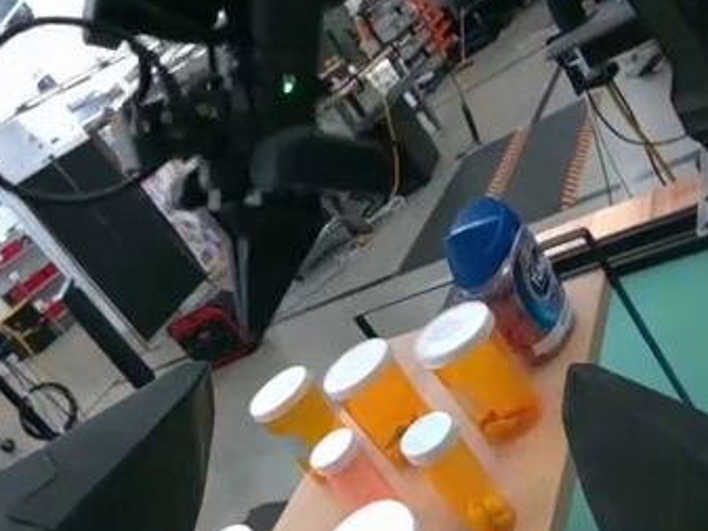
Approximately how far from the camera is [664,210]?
758 mm

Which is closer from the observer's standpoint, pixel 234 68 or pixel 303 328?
pixel 234 68

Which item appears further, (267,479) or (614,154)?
(267,479)

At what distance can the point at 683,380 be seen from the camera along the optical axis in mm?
539

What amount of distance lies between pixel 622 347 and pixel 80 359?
140.97 inches

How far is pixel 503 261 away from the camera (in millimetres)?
388

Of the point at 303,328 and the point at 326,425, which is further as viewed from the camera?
the point at 303,328

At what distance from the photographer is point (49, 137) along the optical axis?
3989 mm

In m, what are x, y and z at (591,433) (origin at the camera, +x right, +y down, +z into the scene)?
(0.034, 0.024, 0.098)

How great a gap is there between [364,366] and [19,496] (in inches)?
12.99

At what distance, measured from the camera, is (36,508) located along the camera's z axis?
59mm

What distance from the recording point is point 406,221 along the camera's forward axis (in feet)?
12.994

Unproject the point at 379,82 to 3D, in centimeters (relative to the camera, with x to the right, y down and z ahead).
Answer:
(15.0, -113.0, 423.4)

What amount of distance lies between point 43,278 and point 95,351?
1.810 ft

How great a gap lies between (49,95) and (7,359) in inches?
70.86

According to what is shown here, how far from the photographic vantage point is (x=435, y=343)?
35.9cm

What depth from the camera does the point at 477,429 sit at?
383mm

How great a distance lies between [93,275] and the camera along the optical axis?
3623 mm

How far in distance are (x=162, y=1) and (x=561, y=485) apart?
0.312 m

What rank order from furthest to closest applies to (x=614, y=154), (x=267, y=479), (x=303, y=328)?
(x=303, y=328)
(x=267, y=479)
(x=614, y=154)

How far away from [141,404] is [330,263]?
4.094 metres

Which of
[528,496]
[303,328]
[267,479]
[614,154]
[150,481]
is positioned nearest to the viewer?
[150,481]

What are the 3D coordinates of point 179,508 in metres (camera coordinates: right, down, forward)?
(-0.023, 0.032, 0.087)
